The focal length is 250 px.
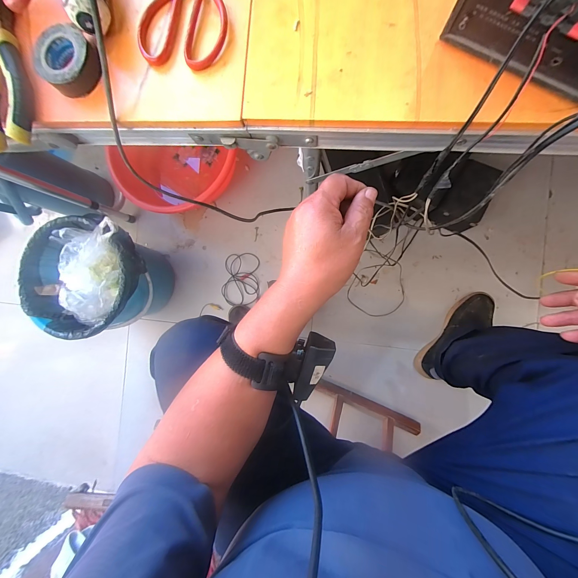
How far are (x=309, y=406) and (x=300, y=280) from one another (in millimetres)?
611

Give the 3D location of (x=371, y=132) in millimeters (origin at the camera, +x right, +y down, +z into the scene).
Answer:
(74, -140, 223)

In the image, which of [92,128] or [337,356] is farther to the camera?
[337,356]

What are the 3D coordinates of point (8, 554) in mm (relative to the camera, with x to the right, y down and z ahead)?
(-731, 691, 652)

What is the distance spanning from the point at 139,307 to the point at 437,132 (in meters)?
0.720

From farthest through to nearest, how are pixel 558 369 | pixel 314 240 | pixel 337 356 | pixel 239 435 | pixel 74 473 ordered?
pixel 74 473, pixel 337 356, pixel 558 369, pixel 239 435, pixel 314 240

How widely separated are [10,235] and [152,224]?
60.2 cm

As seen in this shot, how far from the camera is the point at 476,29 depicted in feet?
0.611

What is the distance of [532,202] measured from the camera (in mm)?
678

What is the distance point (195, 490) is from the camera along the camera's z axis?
8.53 inches

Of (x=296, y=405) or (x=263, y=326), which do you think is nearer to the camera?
(x=263, y=326)

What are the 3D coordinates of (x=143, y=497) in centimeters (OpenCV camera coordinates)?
(-11.4, 16.4, 19.7)

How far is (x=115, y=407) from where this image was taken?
2.986 ft

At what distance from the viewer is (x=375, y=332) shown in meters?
0.738

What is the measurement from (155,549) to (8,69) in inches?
16.48

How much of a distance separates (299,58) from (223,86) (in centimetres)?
7.1

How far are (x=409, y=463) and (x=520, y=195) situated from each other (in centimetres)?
74.5

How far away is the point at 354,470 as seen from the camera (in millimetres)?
295

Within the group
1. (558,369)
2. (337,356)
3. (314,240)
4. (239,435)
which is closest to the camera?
(314,240)

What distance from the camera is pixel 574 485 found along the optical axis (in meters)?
0.256

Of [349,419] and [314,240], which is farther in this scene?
[349,419]

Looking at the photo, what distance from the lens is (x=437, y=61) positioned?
0.206 metres

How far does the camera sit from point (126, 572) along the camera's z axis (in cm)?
15.3
